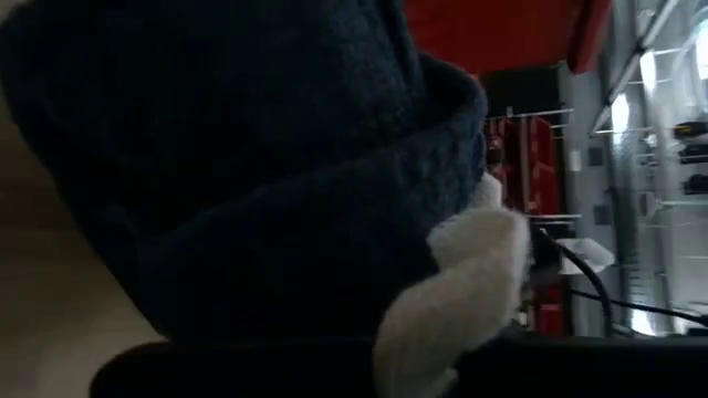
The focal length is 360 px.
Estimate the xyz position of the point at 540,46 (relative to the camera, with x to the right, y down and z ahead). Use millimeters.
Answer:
(212, -180, 411)

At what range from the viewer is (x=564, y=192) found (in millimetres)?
3723

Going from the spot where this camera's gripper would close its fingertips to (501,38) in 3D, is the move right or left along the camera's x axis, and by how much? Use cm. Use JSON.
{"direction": "right", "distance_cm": 15.6}

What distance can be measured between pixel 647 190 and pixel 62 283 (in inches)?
170.32

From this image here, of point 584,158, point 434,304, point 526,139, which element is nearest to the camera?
point 434,304

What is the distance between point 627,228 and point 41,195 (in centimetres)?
435.3

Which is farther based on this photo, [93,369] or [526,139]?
[526,139]

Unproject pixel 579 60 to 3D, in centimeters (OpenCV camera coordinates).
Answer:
(23.9, -15.3, 38.1)

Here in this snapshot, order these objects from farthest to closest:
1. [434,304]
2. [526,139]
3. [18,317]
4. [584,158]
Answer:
[584,158] → [526,139] → [18,317] → [434,304]

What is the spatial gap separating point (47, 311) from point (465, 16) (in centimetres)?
42.6

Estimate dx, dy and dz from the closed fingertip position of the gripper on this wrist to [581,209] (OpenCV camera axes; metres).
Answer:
(2.324, 0.051, 3.590)

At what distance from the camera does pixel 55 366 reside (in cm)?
13.4

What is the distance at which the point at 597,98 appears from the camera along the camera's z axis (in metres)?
3.95

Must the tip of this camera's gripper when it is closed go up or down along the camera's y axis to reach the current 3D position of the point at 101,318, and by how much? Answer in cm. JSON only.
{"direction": "down", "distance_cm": 3.0}

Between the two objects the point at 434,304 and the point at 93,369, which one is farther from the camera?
the point at 93,369

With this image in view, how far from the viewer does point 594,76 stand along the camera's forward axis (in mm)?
4003

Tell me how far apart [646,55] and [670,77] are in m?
0.40

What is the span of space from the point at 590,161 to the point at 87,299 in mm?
4516

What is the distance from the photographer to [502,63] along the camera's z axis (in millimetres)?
443

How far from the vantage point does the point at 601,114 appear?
391.8 centimetres

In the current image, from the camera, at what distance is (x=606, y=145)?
3.85m

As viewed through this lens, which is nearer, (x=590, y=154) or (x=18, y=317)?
(x=18, y=317)

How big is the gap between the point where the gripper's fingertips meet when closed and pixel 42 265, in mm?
128

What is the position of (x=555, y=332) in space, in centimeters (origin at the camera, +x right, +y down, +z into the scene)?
(164.9, 107.5, 294.5)

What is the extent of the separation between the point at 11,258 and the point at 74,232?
0.84 inches

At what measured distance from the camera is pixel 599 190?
12.294ft

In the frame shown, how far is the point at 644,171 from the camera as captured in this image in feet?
11.20
